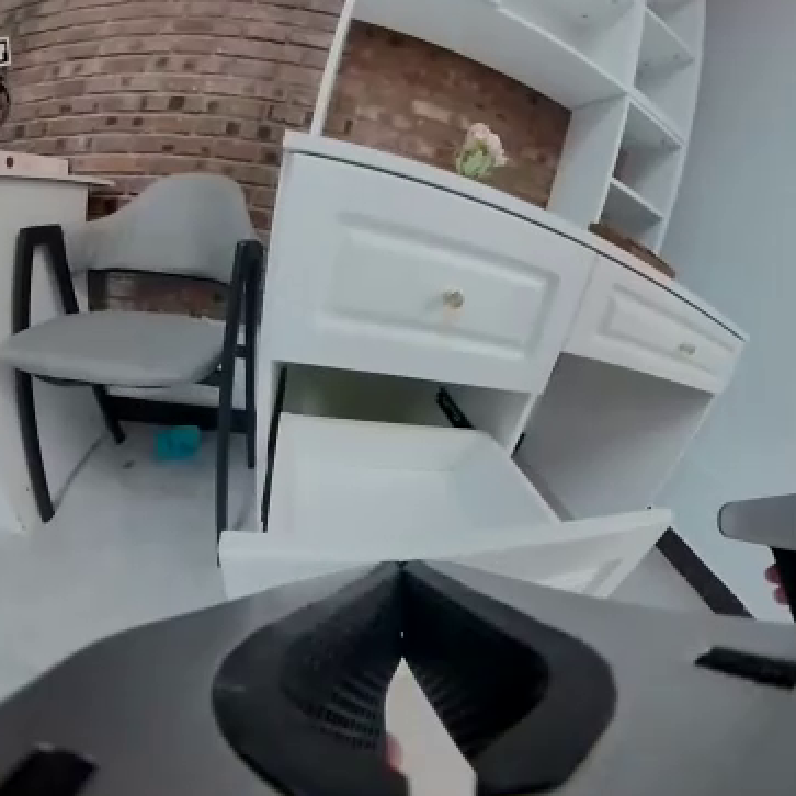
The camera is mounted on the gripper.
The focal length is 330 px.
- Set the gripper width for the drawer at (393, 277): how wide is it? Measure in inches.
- 8.4 inches
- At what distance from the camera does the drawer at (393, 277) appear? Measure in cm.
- 34.9 centimeters
